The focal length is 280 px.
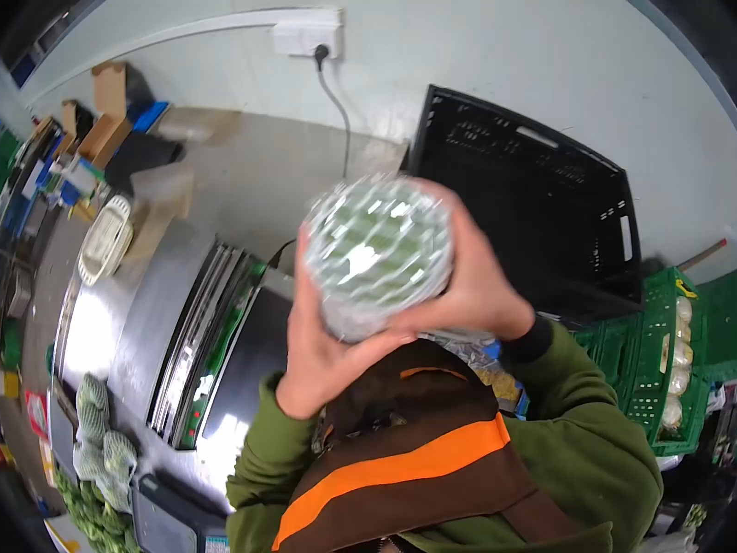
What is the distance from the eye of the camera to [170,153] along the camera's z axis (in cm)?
81.7

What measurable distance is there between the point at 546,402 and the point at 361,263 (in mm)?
297

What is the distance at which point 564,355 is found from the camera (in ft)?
0.879

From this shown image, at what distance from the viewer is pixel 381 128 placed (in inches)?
31.51

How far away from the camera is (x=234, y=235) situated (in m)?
0.833

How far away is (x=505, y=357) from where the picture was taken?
1.030 ft

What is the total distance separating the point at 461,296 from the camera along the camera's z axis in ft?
0.712

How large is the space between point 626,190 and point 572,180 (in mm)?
174

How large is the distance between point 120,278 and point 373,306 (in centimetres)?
94.0

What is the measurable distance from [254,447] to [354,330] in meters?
0.201

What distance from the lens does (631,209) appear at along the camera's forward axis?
471mm

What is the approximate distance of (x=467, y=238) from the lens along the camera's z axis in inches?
8.85

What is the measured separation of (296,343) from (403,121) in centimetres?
75.8

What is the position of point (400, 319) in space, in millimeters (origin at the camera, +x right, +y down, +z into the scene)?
(23, 30, 199)

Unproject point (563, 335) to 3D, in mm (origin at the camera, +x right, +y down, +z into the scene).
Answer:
(233, 73, 274)

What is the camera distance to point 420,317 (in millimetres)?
204

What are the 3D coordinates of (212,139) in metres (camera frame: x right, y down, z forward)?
(-0.559, -0.482, 0.808)

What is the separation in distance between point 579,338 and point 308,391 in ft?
4.293
